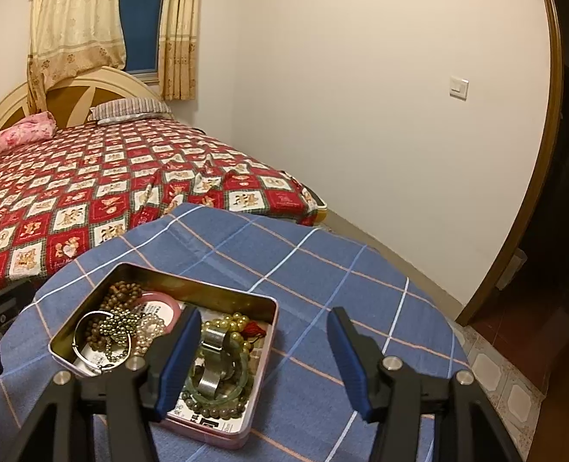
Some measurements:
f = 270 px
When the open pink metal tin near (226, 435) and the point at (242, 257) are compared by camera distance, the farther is the point at (242, 257).
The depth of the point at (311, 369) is 25 cm.
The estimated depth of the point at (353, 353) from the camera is 8 cm.
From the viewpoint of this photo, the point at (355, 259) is 42 cm away.
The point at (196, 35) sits 175 cm from the camera.
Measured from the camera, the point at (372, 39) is 113 cm away.
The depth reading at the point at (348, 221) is 166 cm.
